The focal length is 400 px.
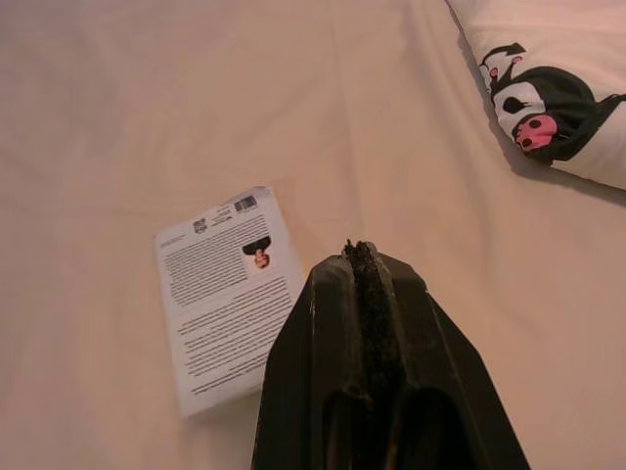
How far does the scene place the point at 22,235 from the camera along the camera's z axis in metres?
0.452

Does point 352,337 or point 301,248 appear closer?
point 352,337

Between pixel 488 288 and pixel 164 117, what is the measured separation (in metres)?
0.445

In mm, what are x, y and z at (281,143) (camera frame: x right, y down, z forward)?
(-38, -105, 469)

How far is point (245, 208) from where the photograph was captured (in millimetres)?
420

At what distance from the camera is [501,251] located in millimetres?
363

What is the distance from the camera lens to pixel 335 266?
8.4 centimetres

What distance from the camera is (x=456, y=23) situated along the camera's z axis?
1.732 feet

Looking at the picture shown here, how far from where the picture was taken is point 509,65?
420 mm

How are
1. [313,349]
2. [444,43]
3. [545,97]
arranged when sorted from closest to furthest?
[313,349], [545,97], [444,43]

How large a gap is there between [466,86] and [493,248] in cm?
21.6

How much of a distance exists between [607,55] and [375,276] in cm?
47.3

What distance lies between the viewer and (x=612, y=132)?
1.079ft

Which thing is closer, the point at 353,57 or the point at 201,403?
the point at 201,403

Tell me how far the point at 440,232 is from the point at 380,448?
0.341 m

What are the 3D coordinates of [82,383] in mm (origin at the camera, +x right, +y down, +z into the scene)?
(-213, 141, 360)

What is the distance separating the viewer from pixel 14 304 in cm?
40.9

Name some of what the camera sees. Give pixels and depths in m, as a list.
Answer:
- booklet (225, 294): 0.378 m
